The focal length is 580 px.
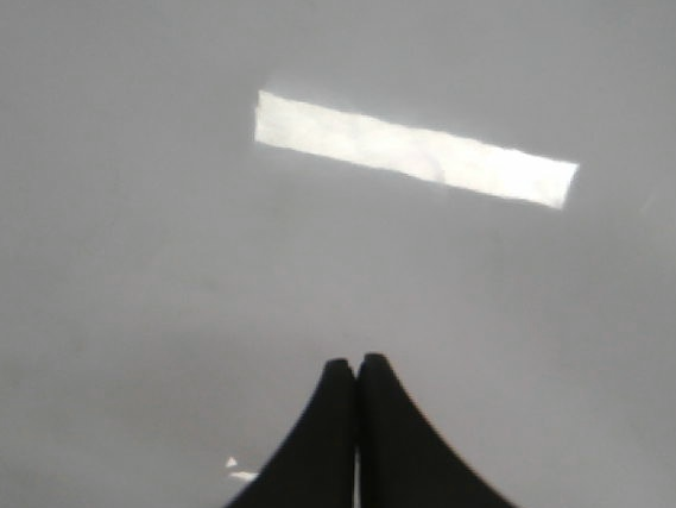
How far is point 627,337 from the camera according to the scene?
7.99 inches

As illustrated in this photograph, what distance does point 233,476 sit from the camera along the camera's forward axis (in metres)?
0.185

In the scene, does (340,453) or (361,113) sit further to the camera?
(361,113)

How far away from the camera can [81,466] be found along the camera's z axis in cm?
18.7

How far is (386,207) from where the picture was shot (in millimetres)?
212

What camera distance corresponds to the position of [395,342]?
19.8 cm

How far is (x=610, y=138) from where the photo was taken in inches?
8.91

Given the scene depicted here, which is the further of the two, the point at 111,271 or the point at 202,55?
the point at 202,55

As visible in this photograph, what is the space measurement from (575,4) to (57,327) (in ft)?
0.783

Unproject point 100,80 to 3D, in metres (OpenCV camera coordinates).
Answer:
(-0.087, -0.063, 0.216)

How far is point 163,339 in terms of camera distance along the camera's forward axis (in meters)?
0.194

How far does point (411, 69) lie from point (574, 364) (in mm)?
126

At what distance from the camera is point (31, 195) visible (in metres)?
0.203

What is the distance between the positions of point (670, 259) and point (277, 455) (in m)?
0.187

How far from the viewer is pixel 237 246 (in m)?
0.204

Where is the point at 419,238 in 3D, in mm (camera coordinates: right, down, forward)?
(30, -6, 209)

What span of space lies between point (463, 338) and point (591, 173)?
0.275 ft

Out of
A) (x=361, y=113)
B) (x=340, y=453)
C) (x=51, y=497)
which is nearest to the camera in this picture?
(x=340, y=453)

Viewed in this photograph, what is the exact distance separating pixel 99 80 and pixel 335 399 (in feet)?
0.565

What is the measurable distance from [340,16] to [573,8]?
0.101 m

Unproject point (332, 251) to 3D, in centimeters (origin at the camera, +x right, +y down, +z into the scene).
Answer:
(-0.2, -0.1, 20.6)

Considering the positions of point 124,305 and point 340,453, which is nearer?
point 340,453

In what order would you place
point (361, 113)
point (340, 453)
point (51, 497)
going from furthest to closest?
point (361, 113) > point (51, 497) > point (340, 453)
